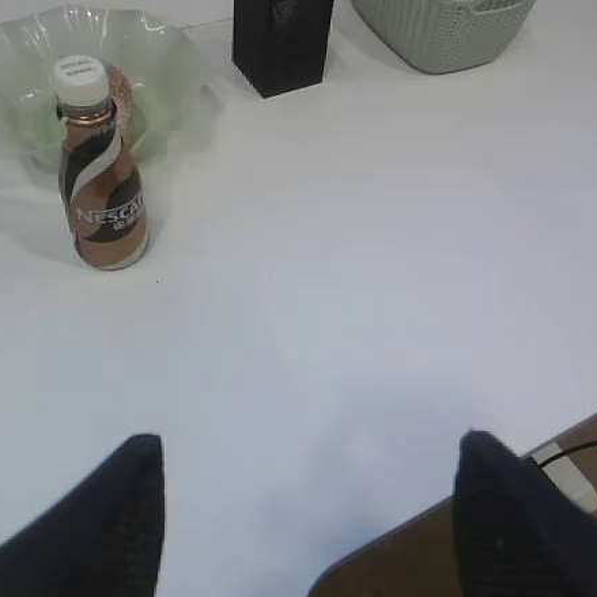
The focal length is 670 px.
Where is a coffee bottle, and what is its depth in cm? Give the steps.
Position in the image: (99, 180)
Endpoints: (60, 171), (130, 154)
Size in the image = sqrt((130 - 60)^2 + (171 - 154)^2) = 72 px
Actual size ≈ 4.8 cm
Distance = focal length * actual size / size in the image = 670 * 4.8 / 72 = 44.7 cm
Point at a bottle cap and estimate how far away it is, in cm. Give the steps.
Position in the image: (78, 75)
Endpoints: (81, 56), (81, 106)
Size in the image = 106 - 56 = 50 px
Actual size ≈ 3.1 cm
Distance = focal length * actual size / size in the image = 670 * 3.1 / 50 = 41.5 cm
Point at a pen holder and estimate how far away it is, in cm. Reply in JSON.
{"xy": [280, 34], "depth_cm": 63.6}
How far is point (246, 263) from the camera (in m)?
0.55
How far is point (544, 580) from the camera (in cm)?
8.4
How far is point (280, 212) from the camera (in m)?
0.58
